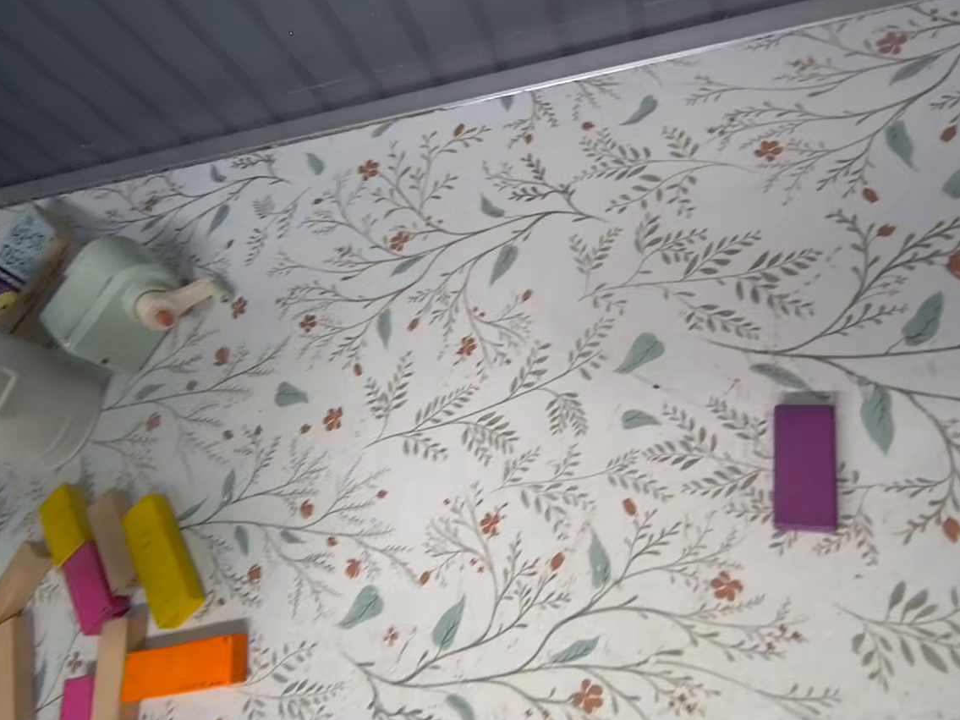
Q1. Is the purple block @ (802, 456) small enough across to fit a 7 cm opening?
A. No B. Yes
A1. B

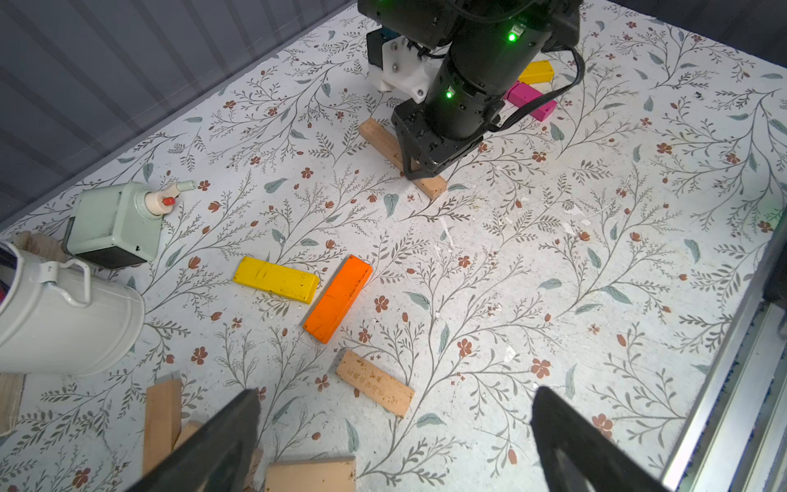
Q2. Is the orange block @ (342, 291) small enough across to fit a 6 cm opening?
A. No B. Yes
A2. B

